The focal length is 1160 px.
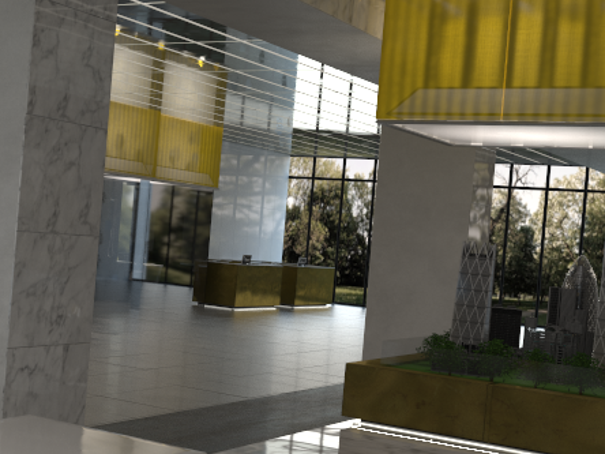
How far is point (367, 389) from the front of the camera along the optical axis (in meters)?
17.2

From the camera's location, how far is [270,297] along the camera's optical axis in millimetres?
42603

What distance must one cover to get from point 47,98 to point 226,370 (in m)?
12.7

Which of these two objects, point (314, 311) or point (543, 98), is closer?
point (543, 98)

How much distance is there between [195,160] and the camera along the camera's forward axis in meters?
38.0

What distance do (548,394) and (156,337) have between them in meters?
12.1

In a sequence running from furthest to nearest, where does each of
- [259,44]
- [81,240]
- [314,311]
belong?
[314,311]
[259,44]
[81,240]

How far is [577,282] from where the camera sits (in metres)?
20.5

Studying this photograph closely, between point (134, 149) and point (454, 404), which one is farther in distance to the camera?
point (134, 149)

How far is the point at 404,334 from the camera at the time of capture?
75.0 feet

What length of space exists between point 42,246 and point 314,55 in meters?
9.97

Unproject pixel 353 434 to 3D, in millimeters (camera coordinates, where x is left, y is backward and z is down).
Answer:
(-598, -16471, 2710)

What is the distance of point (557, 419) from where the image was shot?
646 inches

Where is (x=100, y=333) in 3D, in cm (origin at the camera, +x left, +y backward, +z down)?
(433, -2640, 240)

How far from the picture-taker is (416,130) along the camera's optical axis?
18.0 metres

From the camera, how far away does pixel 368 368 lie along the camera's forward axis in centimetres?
1723

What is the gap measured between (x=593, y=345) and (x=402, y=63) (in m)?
4.93

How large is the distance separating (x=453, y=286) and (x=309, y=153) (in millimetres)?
27061

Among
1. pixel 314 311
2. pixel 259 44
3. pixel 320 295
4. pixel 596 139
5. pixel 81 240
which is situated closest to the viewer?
pixel 81 240

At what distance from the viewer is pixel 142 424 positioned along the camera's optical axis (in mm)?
14915

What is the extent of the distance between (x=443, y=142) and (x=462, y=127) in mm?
2272

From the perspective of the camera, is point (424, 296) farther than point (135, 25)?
Yes

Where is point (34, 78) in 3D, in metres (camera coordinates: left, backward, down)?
(2.15, -9.80, -1.27)
